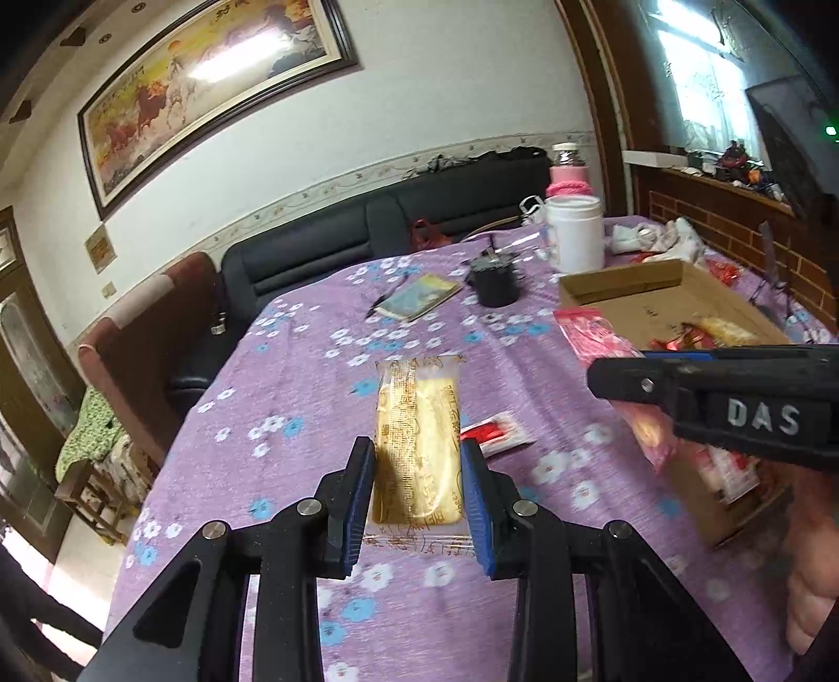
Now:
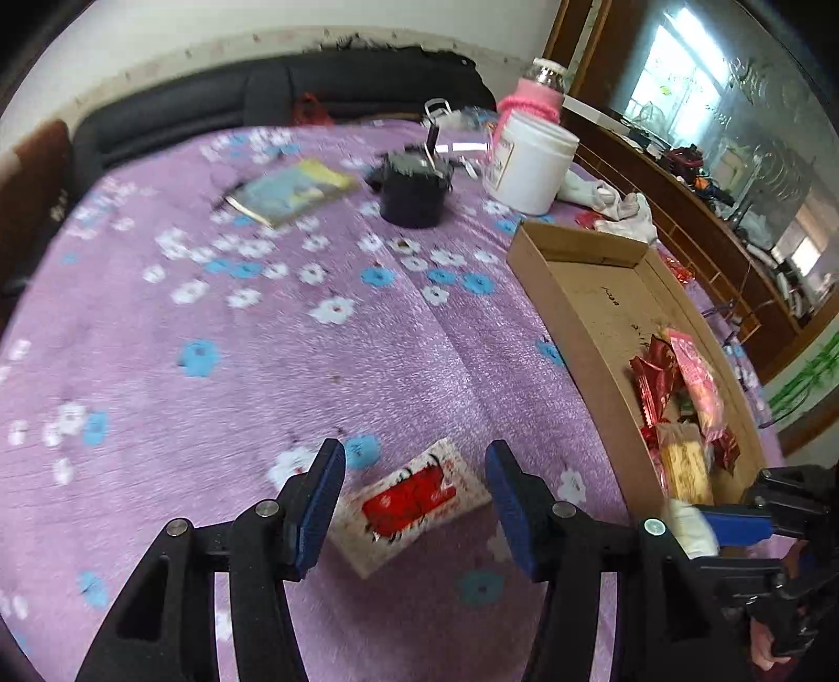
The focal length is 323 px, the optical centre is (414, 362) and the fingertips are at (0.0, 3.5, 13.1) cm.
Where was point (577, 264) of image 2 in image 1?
[623, 297]
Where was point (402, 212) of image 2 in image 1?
[489, 297]
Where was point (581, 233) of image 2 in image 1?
[616, 270]
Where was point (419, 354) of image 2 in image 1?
[495, 371]
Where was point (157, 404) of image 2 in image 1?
[338, 411]
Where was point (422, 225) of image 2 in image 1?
[505, 303]
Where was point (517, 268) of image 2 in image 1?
[566, 313]
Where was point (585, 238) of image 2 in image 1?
[622, 274]
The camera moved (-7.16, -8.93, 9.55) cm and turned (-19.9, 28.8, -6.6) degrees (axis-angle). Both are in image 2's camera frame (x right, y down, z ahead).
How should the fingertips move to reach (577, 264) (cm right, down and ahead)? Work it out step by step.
Same point in image 1: (623, 297)
Lens distortion: too large to triangulate
Depth ≈ 27.3 cm
Right of the camera ≈ 15.8 cm
Down from the camera ≈ -9.5 cm
Offset = (right, down, depth) - fingertips = (15.8, -9.5, 27.3) - (0.0, 3.5, 13.1) = (15.8, -13.0, 14.2) cm
Is that point where the fingertips would close? no
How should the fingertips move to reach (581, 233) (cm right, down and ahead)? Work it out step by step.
Same point in image 1: (616, 270)
Lens distortion: too large to triangulate
Depth ≈ 24.2 cm
Right of the camera ≈ 14.9 cm
Down from the camera ≈ -11.4 cm
Offset = (right, down, depth) - fingertips = (14.9, -11.4, 24.2) - (0.0, 3.5, 13.1) = (14.9, -14.9, 11.1) cm
Is that point where the fingertips would close? no
